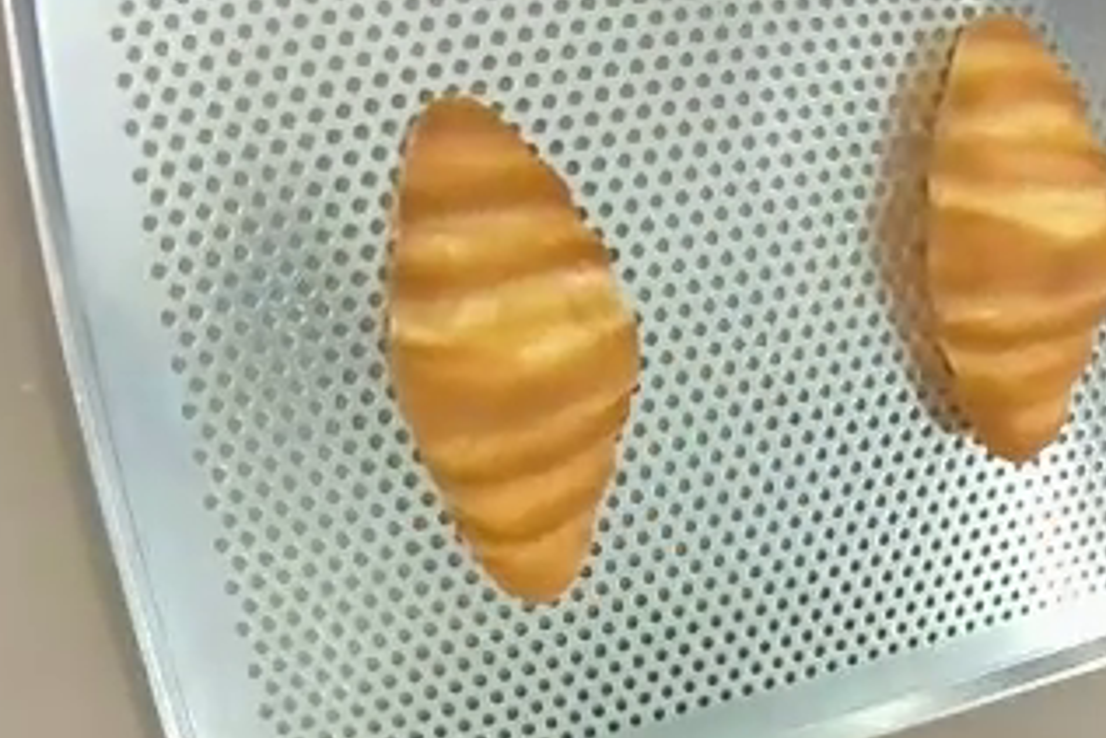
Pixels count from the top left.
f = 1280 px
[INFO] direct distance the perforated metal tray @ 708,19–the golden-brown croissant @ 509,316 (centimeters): 12
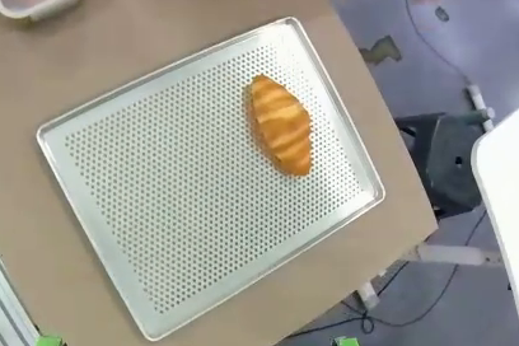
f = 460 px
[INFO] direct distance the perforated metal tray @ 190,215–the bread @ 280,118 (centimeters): 17
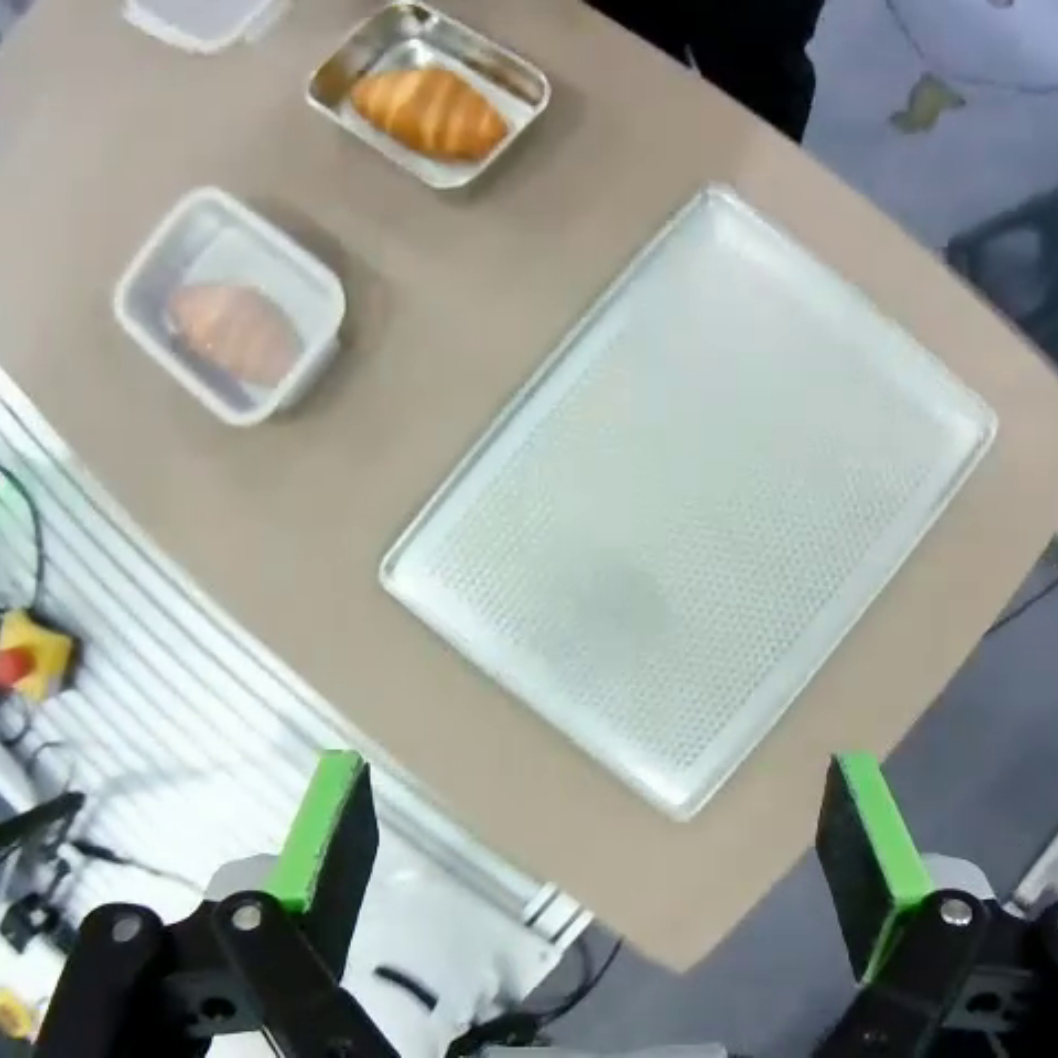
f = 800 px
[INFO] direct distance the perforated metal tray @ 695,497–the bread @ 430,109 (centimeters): 37
